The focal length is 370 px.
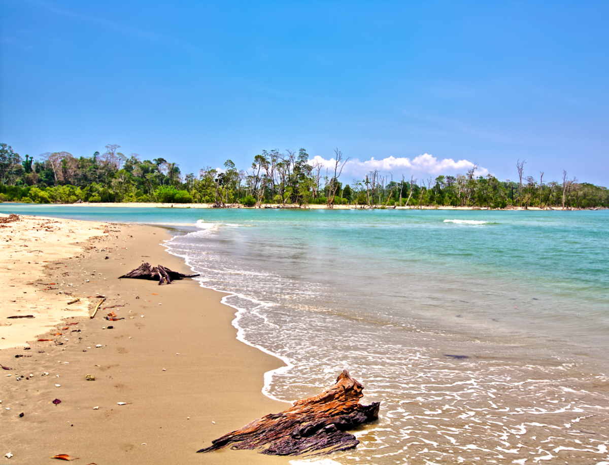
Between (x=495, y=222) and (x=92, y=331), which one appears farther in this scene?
(x=495, y=222)

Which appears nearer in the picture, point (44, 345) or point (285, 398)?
point (285, 398)

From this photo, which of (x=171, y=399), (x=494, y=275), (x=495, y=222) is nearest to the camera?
(x=171, y=399)

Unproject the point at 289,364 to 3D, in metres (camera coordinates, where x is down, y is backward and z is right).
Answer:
(1.61, -4.47, -0.19)

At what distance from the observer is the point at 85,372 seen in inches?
148

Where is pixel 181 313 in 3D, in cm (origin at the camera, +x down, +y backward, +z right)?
(142, -643, -215)

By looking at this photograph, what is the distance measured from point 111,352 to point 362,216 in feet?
198

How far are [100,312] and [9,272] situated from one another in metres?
3.54

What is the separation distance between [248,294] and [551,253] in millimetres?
15632

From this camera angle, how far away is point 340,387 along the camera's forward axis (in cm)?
307

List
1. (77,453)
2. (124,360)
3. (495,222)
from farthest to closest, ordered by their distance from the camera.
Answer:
(495,222)
(124,360)
(77,453)

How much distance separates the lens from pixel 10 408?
116 inches

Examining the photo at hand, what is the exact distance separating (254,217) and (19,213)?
26.4 metres

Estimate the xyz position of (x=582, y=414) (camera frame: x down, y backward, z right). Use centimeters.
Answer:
(174, -350, 265)

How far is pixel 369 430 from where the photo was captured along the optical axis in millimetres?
3090

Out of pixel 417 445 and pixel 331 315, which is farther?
pixel 331 315

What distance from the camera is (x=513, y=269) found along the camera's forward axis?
1291 cm

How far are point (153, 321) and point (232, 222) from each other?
3400cm

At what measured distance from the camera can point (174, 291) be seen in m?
8.00

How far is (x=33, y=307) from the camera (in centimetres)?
563

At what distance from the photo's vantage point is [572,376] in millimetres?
4371

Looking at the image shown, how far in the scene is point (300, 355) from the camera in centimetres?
480

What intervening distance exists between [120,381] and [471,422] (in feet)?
11.0
